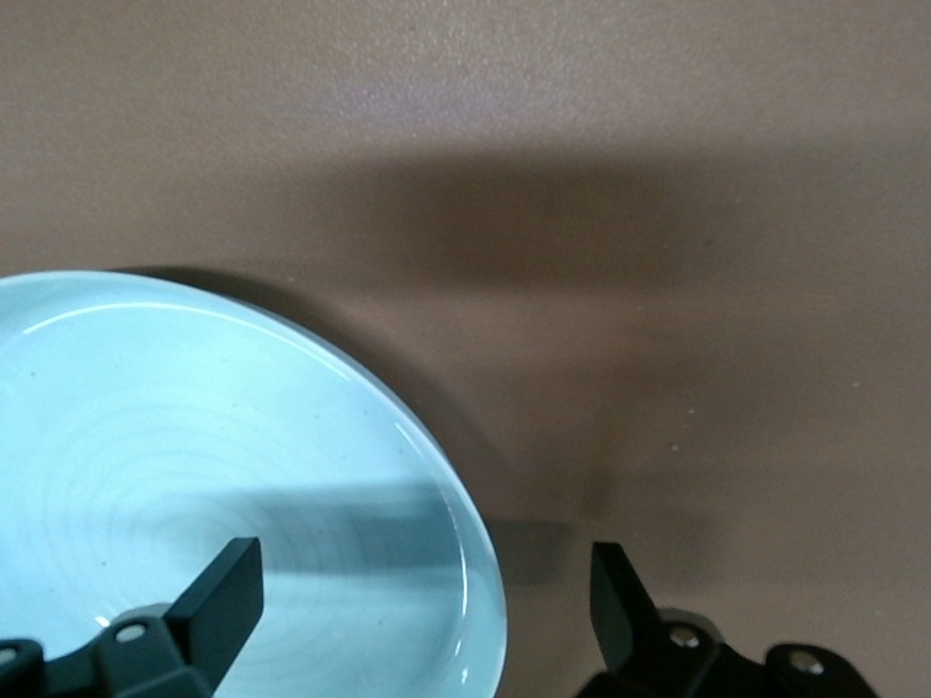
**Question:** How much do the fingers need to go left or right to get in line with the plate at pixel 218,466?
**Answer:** 58mm left

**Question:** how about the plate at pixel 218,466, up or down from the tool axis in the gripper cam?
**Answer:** up

